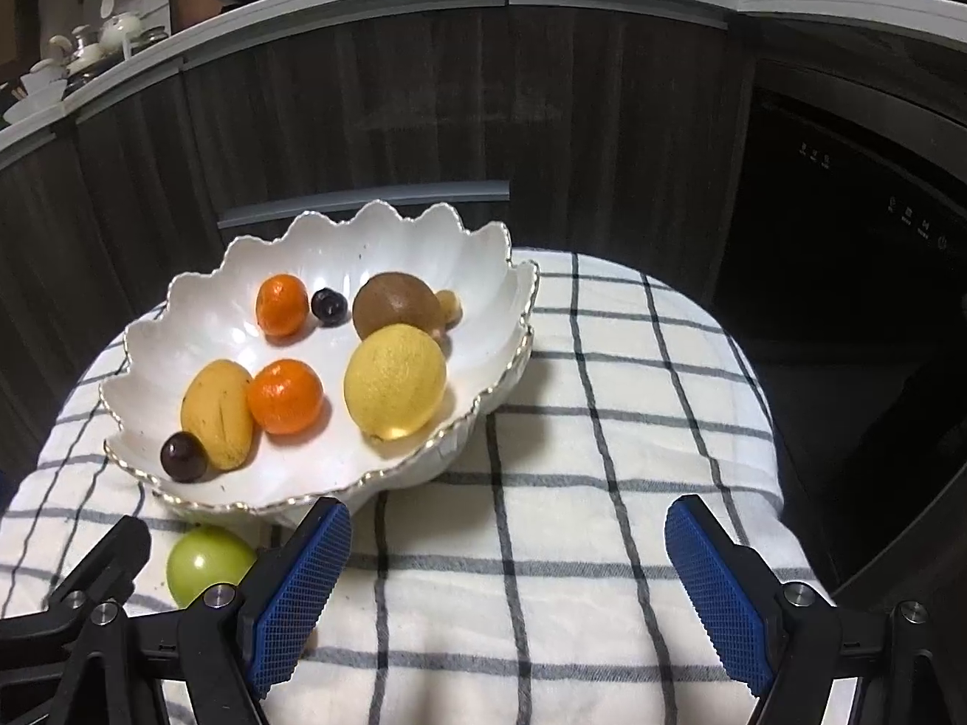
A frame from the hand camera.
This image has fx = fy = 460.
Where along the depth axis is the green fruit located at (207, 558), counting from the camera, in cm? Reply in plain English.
From the viewpoint of this photo, the green fruit located at (207, 558) is 15.4 cm away.
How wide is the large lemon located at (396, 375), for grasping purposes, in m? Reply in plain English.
To grasp the large lemon located at (396, 375), the gripper must open about 0.052 m.
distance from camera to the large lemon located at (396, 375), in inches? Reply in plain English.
Looking through the camera, the large lemon located at (396, 375) is about 8.7 in away.
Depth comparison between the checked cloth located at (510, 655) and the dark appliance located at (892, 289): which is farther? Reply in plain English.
Of the checked cloth located at (510, 655) and the dark appliance located at (892, 289), the more remote from the camera is the dark appliance.
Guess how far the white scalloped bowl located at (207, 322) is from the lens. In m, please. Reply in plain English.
Looking through the camera, the white scalloped bowl located at (207, 322) is about 0.301 m away.
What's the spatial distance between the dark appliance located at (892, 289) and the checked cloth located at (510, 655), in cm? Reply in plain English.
The direct distance between the dark appliance located at (892, 289) and the checked cloth located at (510, 655) works out to 49.3 cm.
